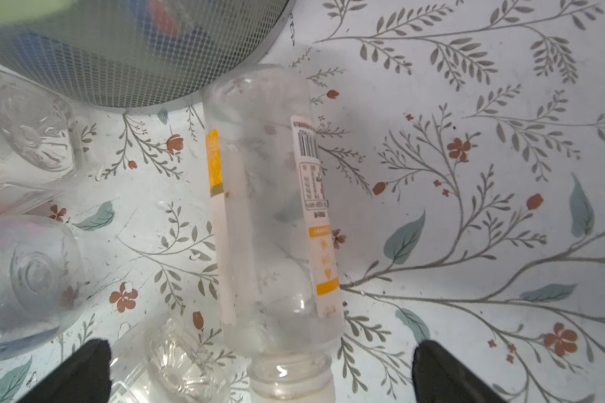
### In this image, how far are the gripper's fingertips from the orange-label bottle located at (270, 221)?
2in.

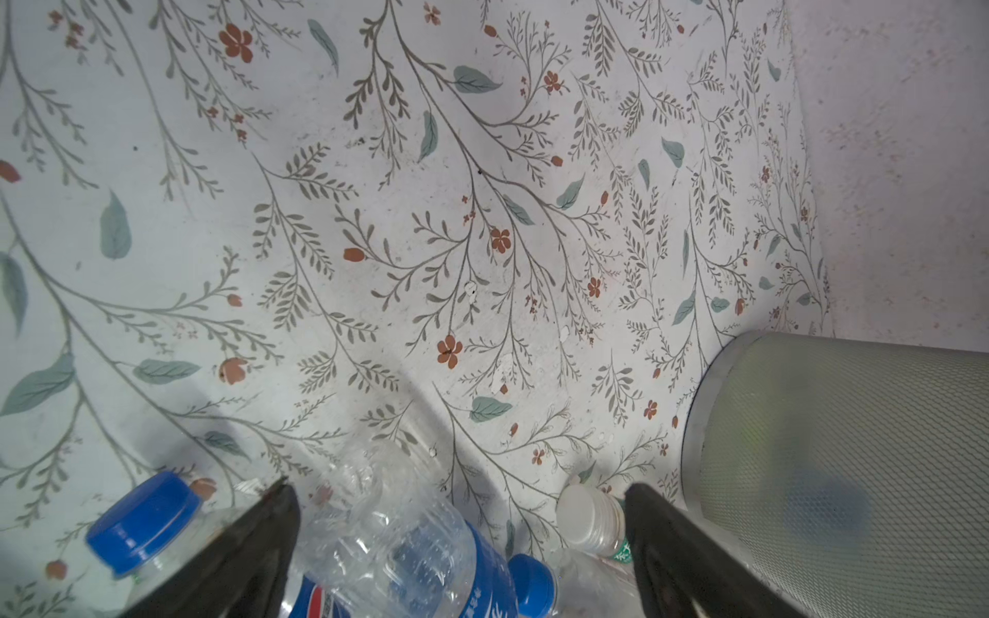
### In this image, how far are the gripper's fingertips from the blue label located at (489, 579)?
5in.

